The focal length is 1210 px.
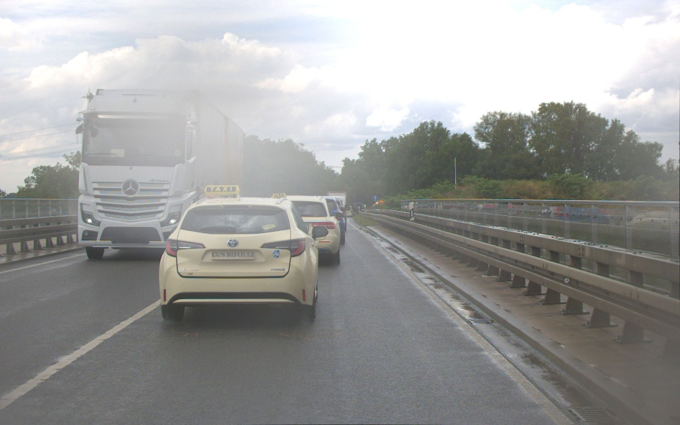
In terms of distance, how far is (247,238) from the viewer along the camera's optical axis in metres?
12.8

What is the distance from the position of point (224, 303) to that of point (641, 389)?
5.26 metres

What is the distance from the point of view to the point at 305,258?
511 inches

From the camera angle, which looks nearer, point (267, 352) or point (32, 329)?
point (267, 352)

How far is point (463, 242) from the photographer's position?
2395cm

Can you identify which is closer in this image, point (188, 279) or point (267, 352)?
point (267, 352)

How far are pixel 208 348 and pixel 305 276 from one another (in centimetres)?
168

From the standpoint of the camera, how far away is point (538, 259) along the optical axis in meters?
15.0

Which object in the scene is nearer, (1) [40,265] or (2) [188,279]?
(2) [188,279]

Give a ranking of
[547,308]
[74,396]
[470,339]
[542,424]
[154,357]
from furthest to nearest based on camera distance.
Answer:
1. [547,308]
2. [470,339]
3. [154,357]
4. [74,396]
5. [542,424]

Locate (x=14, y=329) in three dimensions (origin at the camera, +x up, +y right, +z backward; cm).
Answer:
(-130, -348, -1307)

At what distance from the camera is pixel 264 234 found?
13.0 m

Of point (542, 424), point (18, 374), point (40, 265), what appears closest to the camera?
point (542, 424)

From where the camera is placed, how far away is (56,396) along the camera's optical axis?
8860 millimetres

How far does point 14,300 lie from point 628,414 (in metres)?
10.6

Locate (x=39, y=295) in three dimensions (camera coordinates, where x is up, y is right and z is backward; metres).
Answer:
(-1.25, -4.27, -17.38)

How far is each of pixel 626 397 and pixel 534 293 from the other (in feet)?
26.6

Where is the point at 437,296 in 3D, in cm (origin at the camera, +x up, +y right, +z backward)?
(-127, 144, -1747)

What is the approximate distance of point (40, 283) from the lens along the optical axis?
19.5 m

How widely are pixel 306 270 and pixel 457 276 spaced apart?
7850 millimetres

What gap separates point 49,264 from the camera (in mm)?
25054

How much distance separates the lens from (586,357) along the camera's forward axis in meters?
10.5

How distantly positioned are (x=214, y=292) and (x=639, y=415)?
588cm
